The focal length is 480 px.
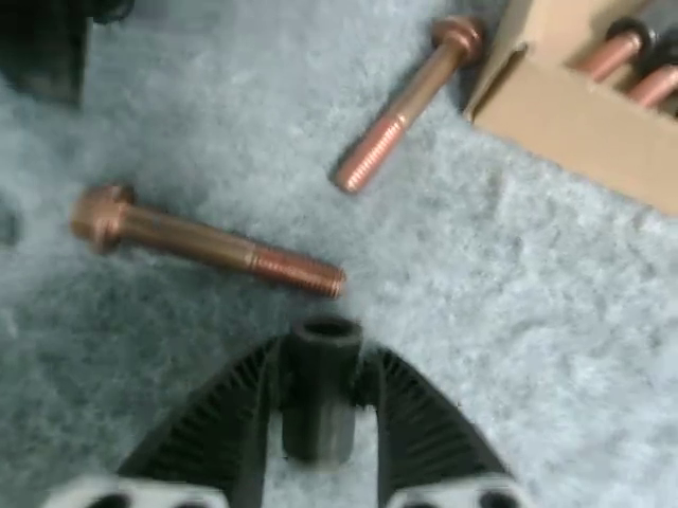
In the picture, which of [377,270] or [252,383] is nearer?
[252,383]

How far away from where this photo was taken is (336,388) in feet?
0.370

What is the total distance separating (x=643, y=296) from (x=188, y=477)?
0.149m

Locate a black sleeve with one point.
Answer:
(320, 414)

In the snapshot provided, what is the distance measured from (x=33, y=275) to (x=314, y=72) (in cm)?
10.4

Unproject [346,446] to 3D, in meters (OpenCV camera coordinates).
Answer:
(-0.001, 0.047, 0.118)

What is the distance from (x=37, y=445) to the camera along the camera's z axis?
0.120 meters

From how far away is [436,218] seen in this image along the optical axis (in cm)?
15.2

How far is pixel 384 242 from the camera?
14.7 cm

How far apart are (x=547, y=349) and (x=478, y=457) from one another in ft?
0.246

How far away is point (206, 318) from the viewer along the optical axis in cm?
13.4

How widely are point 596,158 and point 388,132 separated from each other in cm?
6.8

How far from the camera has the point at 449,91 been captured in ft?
0.545

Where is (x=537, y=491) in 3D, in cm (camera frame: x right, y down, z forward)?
(5.3, 6.8, 13.7)

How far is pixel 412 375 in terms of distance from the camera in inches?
4.28

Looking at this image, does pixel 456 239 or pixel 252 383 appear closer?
pixel 252 383

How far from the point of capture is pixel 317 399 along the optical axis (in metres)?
0.112
